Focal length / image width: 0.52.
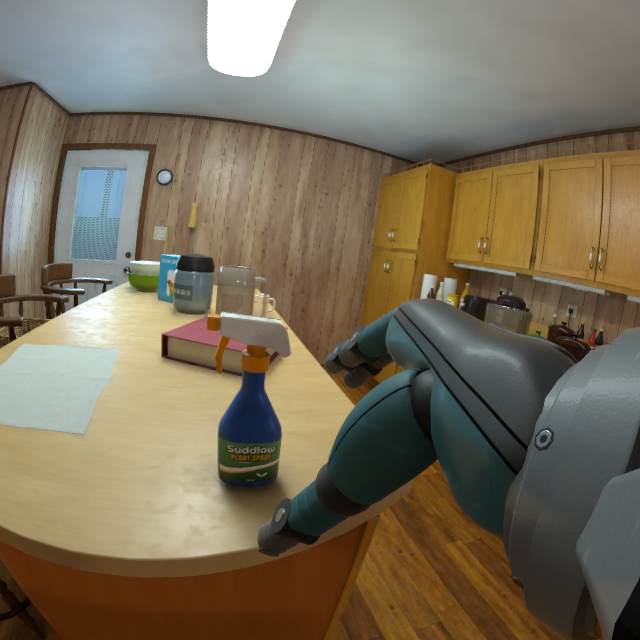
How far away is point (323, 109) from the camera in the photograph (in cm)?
234.9

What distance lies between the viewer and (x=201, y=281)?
1257 millimetres

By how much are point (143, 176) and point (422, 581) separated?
358.8 centimetres

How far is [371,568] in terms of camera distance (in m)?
1.12

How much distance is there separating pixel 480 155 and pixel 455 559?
10.293ft

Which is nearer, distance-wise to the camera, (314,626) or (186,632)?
(186,632)

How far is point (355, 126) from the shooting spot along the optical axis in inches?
103.61

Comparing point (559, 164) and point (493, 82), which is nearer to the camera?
point (493, 82)

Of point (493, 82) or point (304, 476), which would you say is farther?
point (493, 82)

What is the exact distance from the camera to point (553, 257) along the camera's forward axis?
5.390 ft

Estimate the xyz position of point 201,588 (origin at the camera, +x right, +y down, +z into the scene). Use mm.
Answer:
(-179, 406, 361)

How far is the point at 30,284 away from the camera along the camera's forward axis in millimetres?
2183

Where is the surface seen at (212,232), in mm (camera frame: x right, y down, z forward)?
(-1013, -825, 2934)

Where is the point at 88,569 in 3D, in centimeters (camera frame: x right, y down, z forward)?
(-24.5, 26.4, 21.7)

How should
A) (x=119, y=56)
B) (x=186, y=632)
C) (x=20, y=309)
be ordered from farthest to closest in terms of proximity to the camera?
(x=119, y=56) > (x=20, y=309) > (x=186, y=632)

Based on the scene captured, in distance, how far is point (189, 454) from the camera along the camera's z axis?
0.43 metres

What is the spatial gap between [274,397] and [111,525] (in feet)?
1.43

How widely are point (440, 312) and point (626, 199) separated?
6.481 ft

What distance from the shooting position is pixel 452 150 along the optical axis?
2.73 m

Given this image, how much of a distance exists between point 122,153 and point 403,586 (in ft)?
12.40

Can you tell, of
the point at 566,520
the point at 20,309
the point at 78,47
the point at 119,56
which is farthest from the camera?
the point at 119,56

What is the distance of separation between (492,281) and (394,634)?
256.0 centimetres

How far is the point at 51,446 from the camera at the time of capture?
1.138 feet
